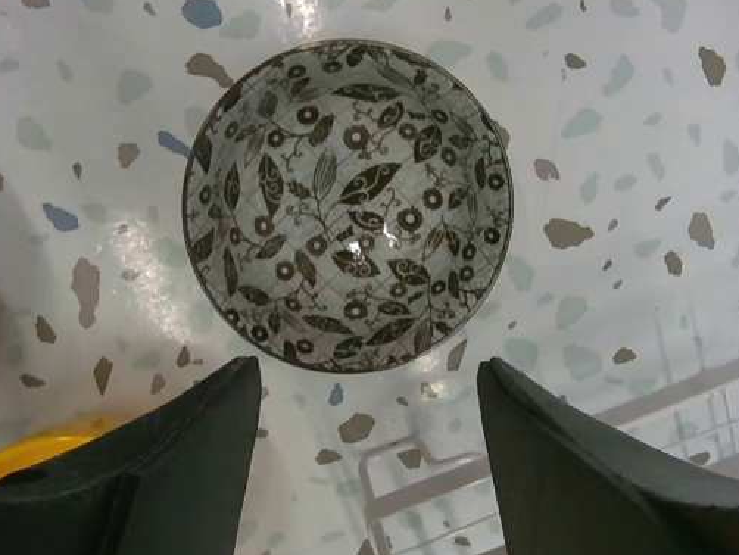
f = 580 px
Is the spot at pixel (6, 5) nearer than 11 cm to the camera or not? True or false? false
depth of the grey-patterned bowl at (349, 205)
No need to be exact. approximately 25 cm
camera distance: the spot at pixel (11, 12) less than the spot at pixel (692, 69)? True or false? true
Estimate the camera's range to the spot at pixel (552, 87). No need to be exact. approximately 26 cm
Report the depth value at the spot at pixel (130, 409). No need to be exact. approximately 27 cm
The grey-patterned bowl at (349, 205) from the spot at pixel (66, 246), distance? No need to be exact. approximately 12 cm
I'd like the distance from the camera to the spot at pixel (457, 206). No need to be exact. approximately 24 cm
Looking at this photo, what's the depth of the spot at pixel (66, 246)? No need to be exact. approximately 25 cm
